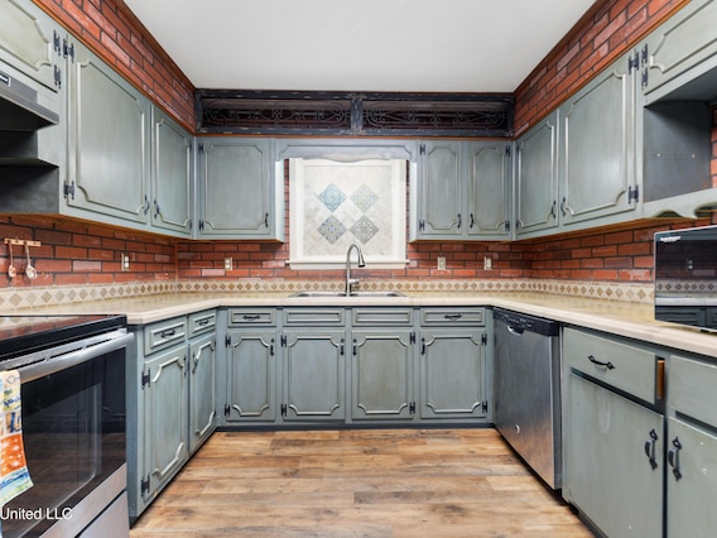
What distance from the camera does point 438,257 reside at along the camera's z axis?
3.13m

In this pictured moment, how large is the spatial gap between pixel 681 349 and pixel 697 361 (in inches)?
2.2

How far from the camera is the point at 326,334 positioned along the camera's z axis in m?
2.53

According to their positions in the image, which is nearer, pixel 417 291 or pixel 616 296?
pixel 616 296

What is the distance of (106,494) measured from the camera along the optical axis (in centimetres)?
132

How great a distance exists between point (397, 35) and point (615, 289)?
76.1 inches

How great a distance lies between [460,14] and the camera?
1999 millimetres

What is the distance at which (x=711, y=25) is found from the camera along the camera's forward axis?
4.26 feet

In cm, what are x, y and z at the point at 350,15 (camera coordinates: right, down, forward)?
(-4, -135, 202)

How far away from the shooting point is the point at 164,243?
117 inches

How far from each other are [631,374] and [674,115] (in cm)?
116

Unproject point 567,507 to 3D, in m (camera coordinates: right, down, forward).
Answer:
(0.97, 1.10, 1.72)

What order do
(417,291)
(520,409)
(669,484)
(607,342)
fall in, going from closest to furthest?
(669,484) < (607,342) < (520,409) < (417,291)

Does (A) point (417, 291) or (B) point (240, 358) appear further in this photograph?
(A) point (417, 291)

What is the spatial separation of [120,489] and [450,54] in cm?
277

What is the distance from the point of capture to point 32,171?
156cm

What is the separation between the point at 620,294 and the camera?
2.11 metres

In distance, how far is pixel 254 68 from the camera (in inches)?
101

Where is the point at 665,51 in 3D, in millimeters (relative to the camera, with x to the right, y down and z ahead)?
(1241, -878, 1494)

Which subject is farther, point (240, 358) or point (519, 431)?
point (240, 358)

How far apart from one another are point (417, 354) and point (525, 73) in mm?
2081

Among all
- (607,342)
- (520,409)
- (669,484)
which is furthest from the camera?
(520,409)

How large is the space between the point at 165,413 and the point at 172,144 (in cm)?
167
